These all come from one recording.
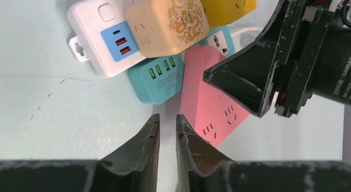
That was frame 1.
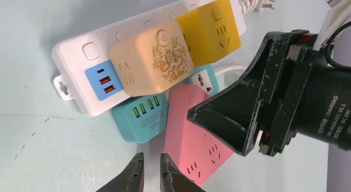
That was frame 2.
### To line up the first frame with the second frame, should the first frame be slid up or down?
Down.

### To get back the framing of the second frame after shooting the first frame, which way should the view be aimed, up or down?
Up.

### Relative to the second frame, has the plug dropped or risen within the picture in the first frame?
Risen.

